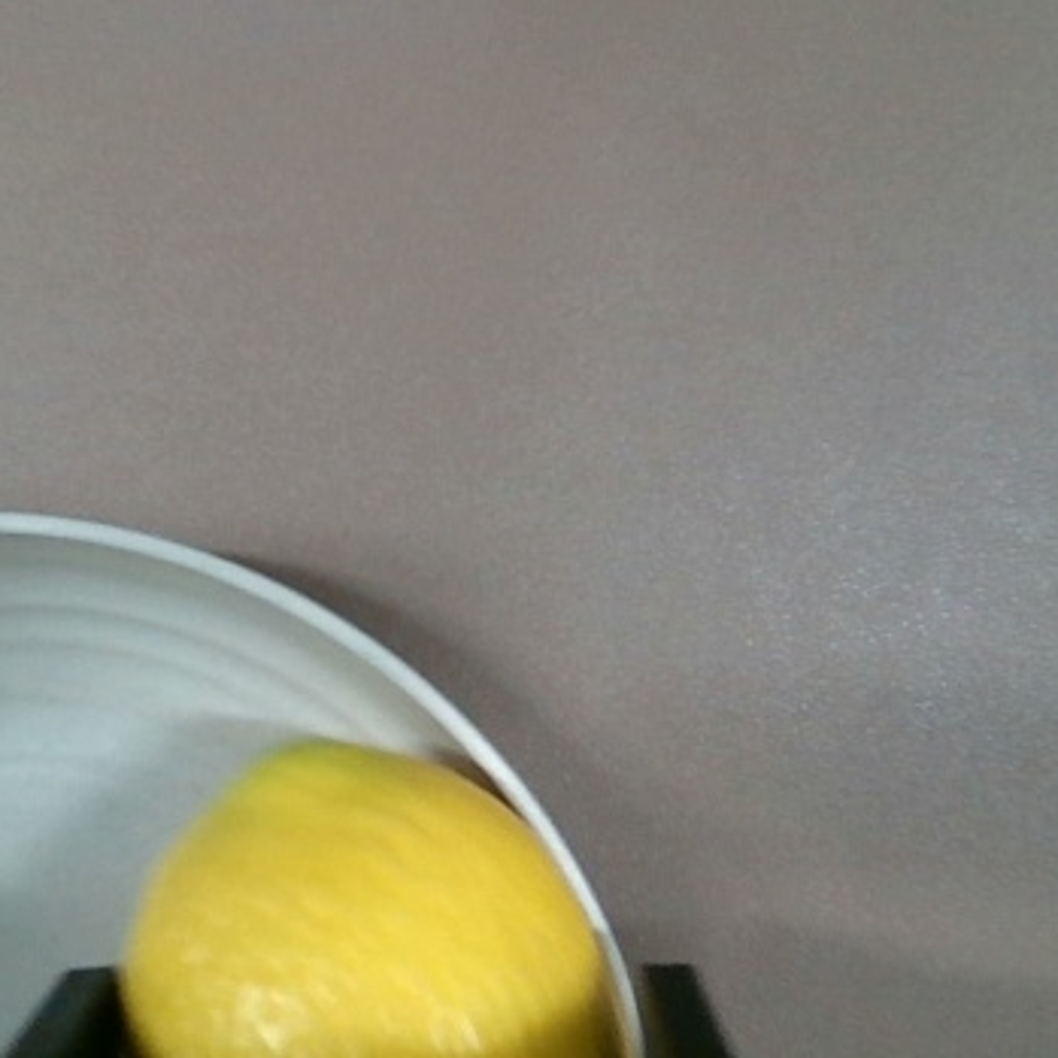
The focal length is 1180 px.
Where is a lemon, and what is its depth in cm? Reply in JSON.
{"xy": [383, 1038], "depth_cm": 12.9}
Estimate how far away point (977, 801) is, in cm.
18.4
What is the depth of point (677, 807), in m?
0.18
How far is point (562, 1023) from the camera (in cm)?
13.7
